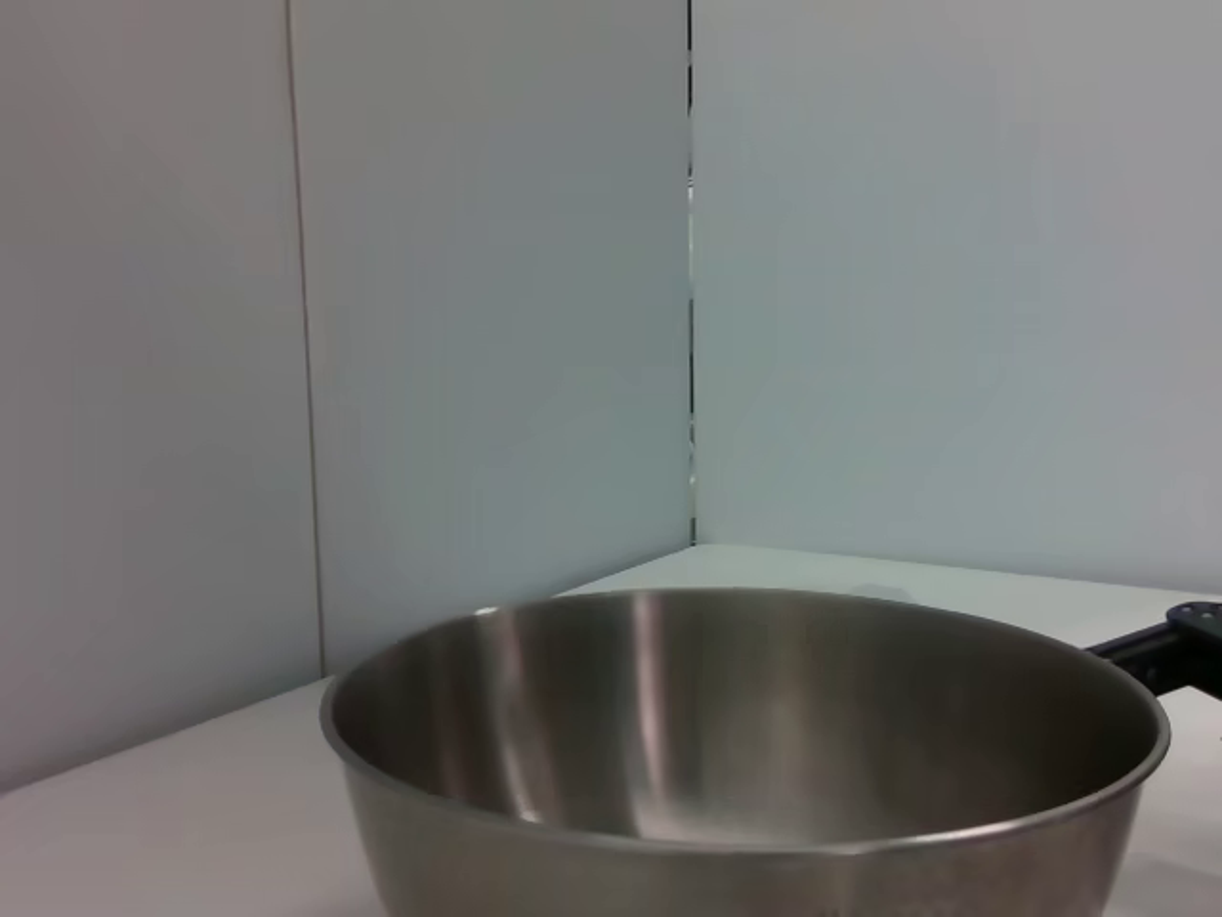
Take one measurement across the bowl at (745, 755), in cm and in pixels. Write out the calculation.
Physical span ≈ 17.7 cm
Edge pixels: (337, 752), (1165, 752)
Span in pixels = 1165 − 337 = 828 px
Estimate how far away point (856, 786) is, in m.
0.381
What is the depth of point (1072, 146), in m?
0.757
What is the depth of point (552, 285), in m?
0.767
